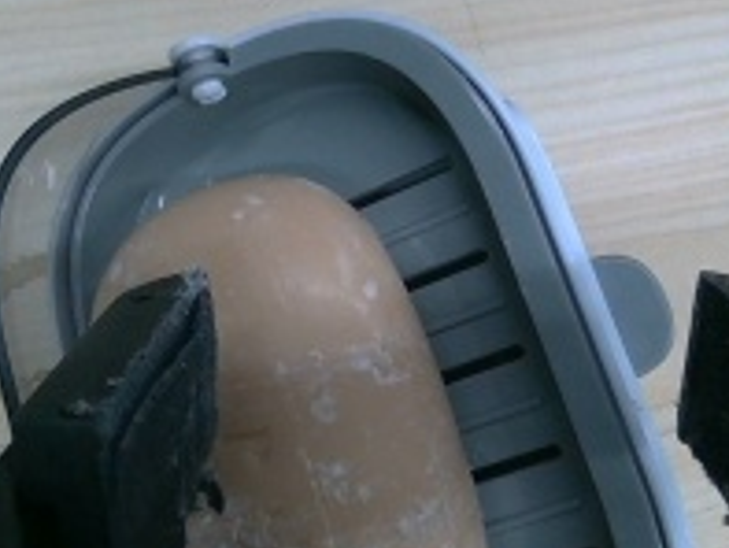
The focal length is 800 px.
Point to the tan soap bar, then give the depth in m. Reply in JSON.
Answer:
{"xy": [338, 446], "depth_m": 0.108}

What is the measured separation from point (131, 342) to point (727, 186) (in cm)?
16.1

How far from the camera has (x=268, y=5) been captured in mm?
189

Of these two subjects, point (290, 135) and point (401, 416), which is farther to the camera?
point (290, 135)

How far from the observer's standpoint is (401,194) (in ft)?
0.445

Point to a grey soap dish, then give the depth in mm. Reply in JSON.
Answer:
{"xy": [560, 294], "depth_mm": 115}

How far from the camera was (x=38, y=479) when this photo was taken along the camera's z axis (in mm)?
67

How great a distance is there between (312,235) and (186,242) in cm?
1.9

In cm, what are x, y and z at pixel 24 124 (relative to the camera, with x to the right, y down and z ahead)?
(-7.4, -3.3, 17.6)

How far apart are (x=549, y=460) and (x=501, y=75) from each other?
10.3 centimetres

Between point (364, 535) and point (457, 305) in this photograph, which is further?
point (457, 305)

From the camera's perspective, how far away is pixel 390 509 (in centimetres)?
10.6

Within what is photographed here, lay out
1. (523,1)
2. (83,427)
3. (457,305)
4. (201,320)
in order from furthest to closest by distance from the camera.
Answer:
(523,1), (457,305), (201,320), (83,427)

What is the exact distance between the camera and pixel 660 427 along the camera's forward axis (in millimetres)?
177

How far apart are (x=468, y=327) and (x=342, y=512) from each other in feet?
0.125

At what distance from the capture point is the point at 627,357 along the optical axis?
117mm

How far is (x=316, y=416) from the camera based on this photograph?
4.31 inches

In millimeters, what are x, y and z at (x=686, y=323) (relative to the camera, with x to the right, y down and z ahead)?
(75, 12, 184)

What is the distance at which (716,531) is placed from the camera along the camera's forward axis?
17.4cm
